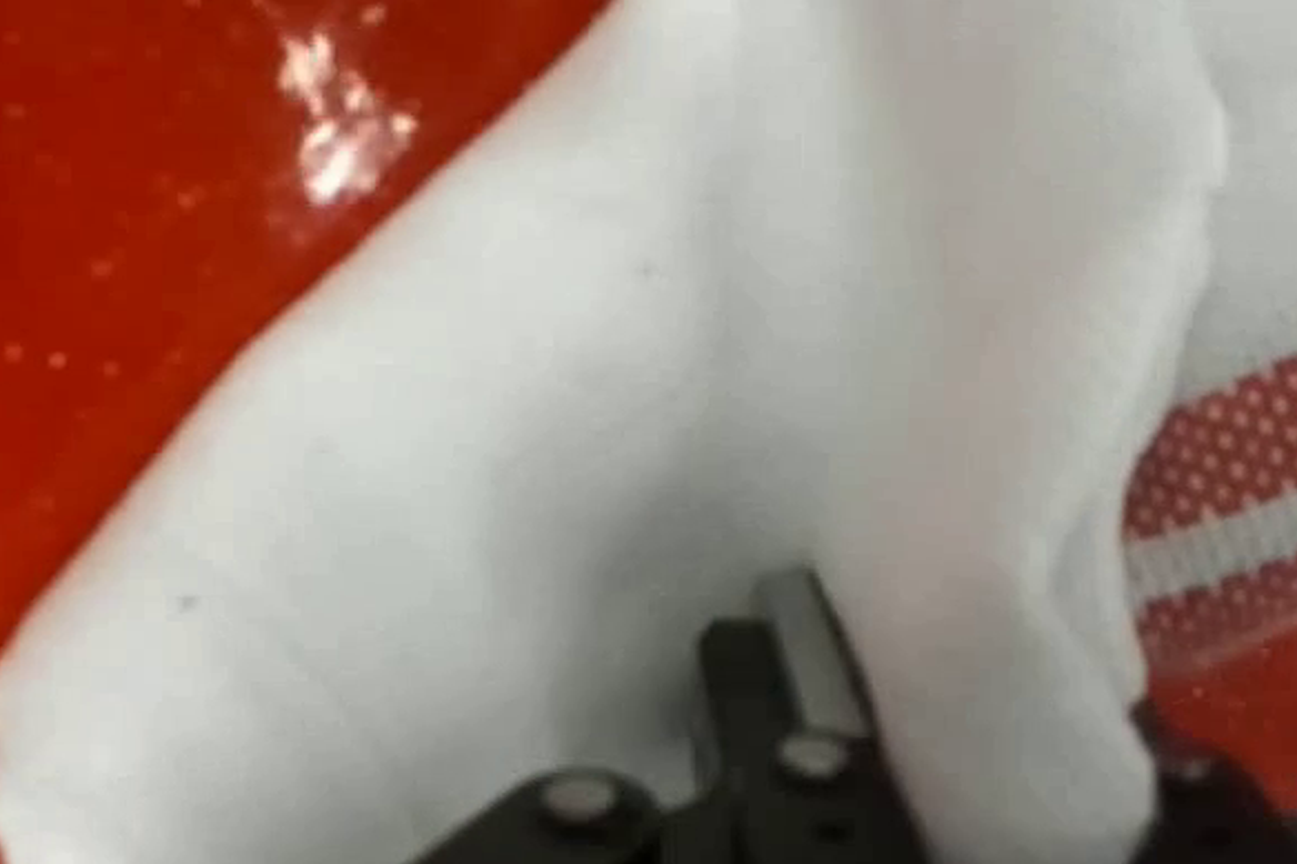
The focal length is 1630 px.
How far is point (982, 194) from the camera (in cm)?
14.2
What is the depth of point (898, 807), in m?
0.12
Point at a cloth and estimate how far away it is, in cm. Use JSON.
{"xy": [1018, 265], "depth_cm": 14.0}
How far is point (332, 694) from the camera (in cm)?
15.2
